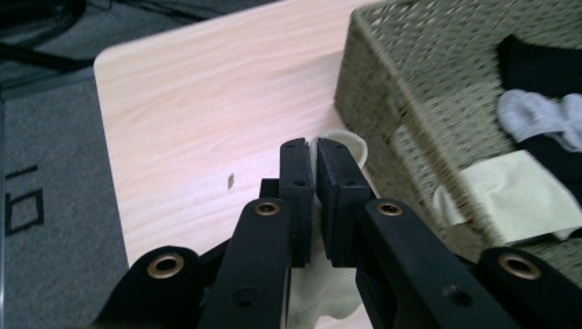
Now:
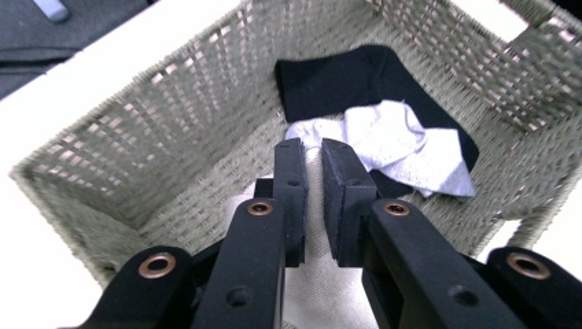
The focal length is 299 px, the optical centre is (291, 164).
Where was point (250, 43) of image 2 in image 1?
[517, 0]
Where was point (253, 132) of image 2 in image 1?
[467, 87]
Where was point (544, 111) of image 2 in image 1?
out of view
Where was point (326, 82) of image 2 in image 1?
[547, 68]
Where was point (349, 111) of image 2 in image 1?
[571, 96]
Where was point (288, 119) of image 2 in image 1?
[505, 87]
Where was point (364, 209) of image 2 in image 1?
on the gripper
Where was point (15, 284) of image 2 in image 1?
[246, 130]
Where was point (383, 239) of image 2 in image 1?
on the gripper
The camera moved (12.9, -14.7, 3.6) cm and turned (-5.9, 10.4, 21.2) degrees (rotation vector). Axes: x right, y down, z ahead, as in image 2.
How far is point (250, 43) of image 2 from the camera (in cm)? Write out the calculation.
Same point in image 1: (517, 0)
Lens distortion: small
Corrected for the turn = (517, 0) rotated by (5.9, -10.4, -21.2) degrees = (380, -85)
Shift in x = 380 − 250 = 130 px
Pixels from centre = 380 − 291 = 89 px
Depth = (focal length × move right − pixels from centre × move ahead) ÷ shift = (299 × 12.9 − 89 × 3.6) ÷ 130 = (3857.1 − 320.4) ÷ 130 = 3536.7 ÷ 130 = 27.2 cm
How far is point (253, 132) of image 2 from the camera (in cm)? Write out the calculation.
Same point in image 1: (467, 87)
Lens distortion: small
Corrected for the turn = (467, 87) rotated by (5.9, -10.4, -21.2) degrees = (364, 13)
Shift in y = 13 − 132 = -119 px
Pixels from centre = 13 − 164 = -151 px
Depth = (focal length × move down − pixels from centre × move ahead) ÷ shift = (299 × (-14.7) − (-151) × 3.6) ÷ (-119) = (-4395.3 − (-543.6)) ÷ (-119) = -3851.7 ÷ (-119) = 32.4 cm
